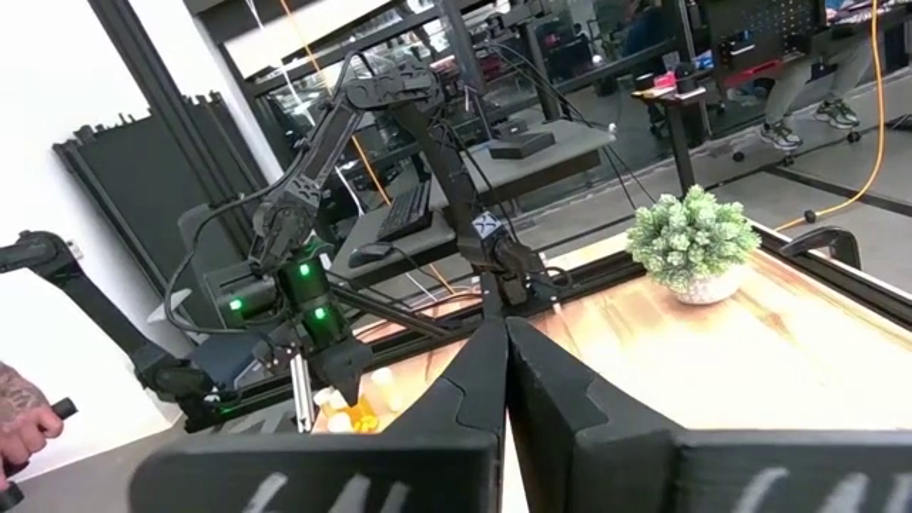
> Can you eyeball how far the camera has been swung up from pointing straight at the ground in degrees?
approximately 68°
